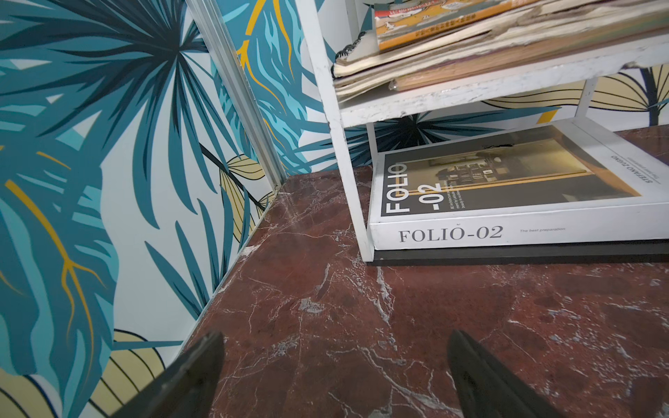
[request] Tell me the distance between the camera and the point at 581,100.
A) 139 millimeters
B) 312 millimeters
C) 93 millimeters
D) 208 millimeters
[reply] B
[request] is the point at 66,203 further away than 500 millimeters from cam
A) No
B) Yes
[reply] A
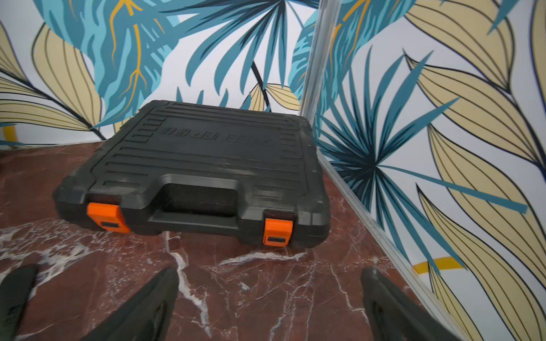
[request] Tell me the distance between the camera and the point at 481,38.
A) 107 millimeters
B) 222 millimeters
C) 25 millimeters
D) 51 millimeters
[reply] B
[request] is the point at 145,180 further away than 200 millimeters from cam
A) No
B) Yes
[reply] B
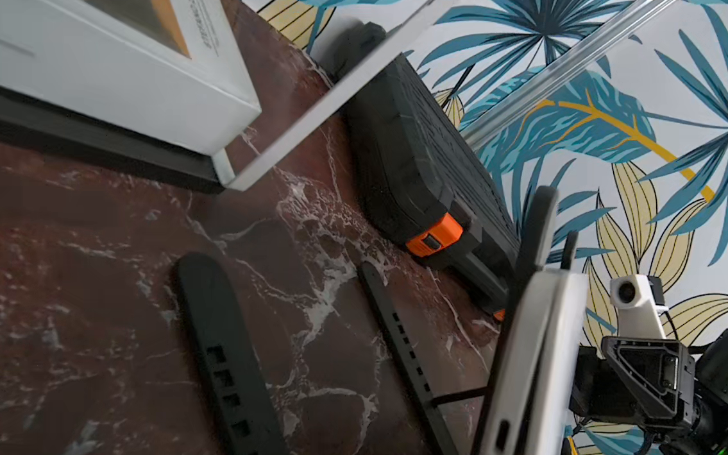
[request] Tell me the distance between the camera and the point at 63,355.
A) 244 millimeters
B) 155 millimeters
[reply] B
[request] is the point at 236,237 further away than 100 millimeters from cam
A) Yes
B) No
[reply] A
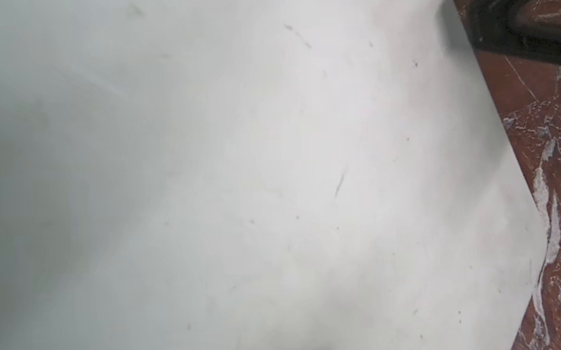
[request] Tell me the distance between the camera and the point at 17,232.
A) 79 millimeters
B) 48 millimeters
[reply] A
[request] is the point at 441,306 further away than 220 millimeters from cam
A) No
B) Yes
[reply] A
